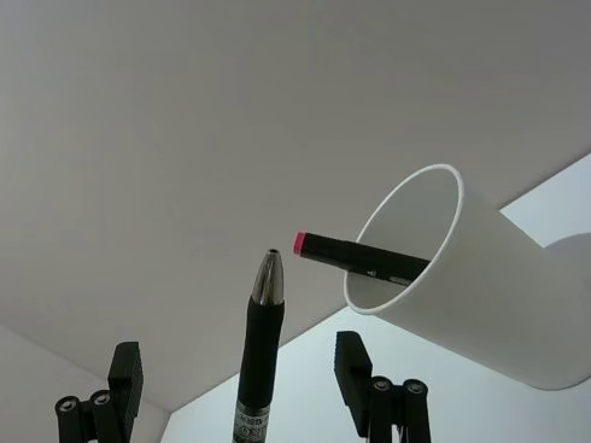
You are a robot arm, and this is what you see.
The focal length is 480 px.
Compared to 3 centimeters, is the plain white paper cup at pixel (491, 299) wider?
=> Yes.
I'd like the distance from the camera to the plain white paper cup at pixel (491, 299).
=> That's 21.2 centimeters.
Camera-to-black pen at pixel (267, 301) range?
=> The depth is 12.9 centimeters.
